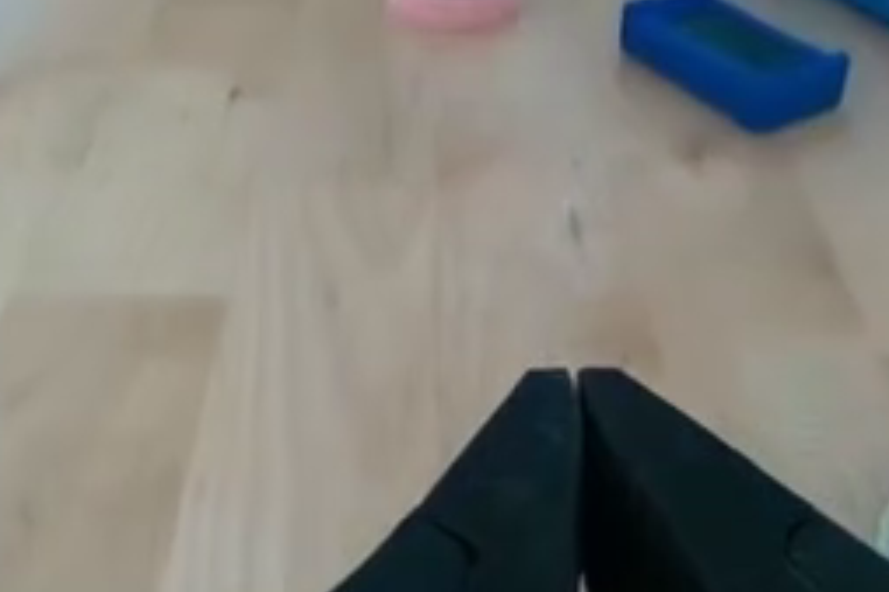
From end to end, how long is the blue rectangle seen at (750, 71)? Give it in centimetres. Number only.
6.8
What distance separates the blue rectangle seen at (750, 71) from the camera? Give it in centimetres. Number only.
31.1
